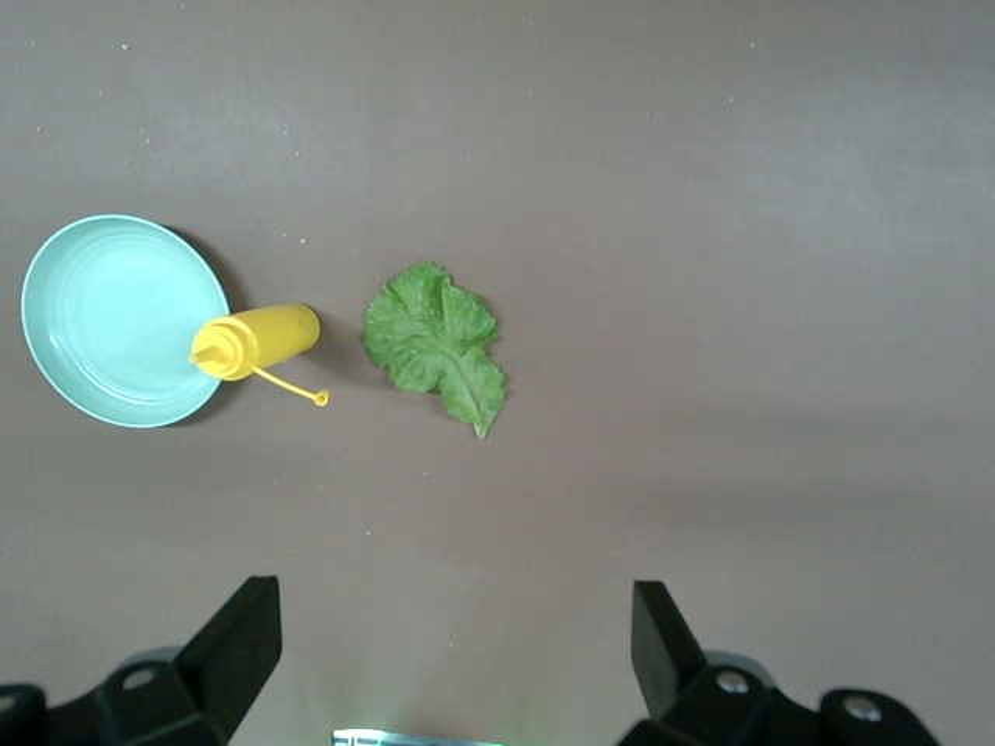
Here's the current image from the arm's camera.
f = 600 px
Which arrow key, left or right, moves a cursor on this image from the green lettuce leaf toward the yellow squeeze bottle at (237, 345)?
Left.

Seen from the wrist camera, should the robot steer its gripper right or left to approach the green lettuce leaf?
Left.

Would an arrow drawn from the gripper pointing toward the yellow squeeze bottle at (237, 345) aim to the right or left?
Left.

